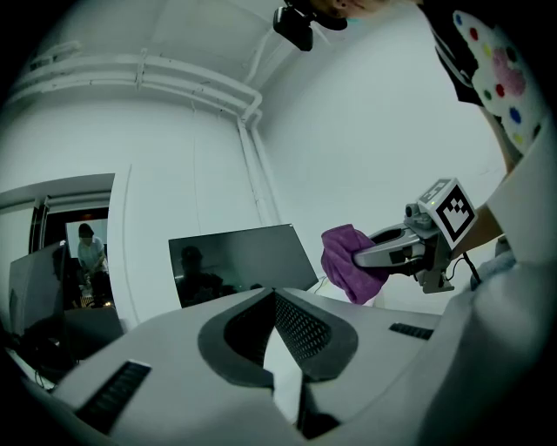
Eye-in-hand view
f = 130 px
**Question:** Identify the one closer to the camera: the spot at (183, 190) or the spot at (211, 136).
**Answer:** The spot at (183, 190).

**Question:** Who is nearer to the camera, the spot at (250, 154) or the spot at (389, 247)?
**Answer:** The spot at (389, 247).

**Question:** The spot at (178, 164) closer than 50 cm to the lens? True or false?
**Answer:** False.

**Question:** What distance separates the spot at (381, 208) from the camera (centimeters)? No need to be exact.
**Answer:** About 84 cm.

